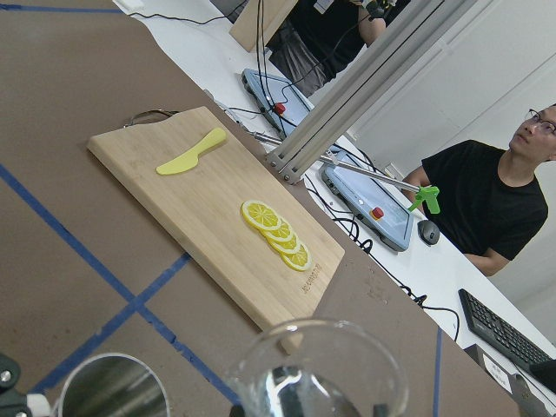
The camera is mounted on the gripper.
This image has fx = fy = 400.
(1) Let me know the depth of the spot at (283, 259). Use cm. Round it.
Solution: 53 centimeters
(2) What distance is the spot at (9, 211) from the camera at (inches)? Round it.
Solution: 14 inches
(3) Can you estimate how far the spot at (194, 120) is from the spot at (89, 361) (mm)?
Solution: 482 millimeters
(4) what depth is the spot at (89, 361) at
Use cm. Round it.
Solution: 17 centimeters
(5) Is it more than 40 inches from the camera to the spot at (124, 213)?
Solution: no
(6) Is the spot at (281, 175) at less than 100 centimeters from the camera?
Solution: yes
